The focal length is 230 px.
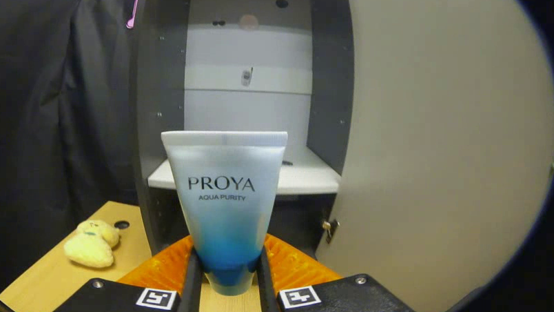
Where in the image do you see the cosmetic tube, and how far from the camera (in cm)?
(225, 201), 8.9 cm

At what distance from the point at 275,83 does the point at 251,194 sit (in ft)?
1.731

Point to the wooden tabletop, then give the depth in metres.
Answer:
[75,277], 0.301 metres

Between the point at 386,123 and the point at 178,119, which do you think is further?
the point at 178,119

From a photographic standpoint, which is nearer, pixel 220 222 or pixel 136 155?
pixel 220 222

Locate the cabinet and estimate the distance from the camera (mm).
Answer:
(244, 79), 547 mm

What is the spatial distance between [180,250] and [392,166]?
247 millimetres

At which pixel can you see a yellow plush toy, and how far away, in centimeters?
[92,244], 36.6 centimeters

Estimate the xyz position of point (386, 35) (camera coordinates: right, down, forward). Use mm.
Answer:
(153, -171, 231)

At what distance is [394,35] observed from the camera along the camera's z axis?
0.707 ft

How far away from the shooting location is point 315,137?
0.563 metres

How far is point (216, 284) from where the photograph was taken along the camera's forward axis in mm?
120

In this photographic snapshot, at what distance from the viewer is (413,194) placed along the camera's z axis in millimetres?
211

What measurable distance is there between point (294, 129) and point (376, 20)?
410 millimetres

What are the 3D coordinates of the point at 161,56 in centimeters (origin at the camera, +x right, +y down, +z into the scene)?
(-20.3, -20.5, 33.2)

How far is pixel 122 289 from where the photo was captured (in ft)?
0.194

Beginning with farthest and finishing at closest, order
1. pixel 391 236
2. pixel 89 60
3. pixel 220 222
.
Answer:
pixel 89 60 → pixel 391 236 → pixel 220 222

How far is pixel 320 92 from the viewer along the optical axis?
524 millimetres

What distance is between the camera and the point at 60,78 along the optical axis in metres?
0.562

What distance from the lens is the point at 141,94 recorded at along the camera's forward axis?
0.909 ft

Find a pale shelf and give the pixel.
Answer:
[302, 178]

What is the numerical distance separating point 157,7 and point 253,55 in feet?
0.997
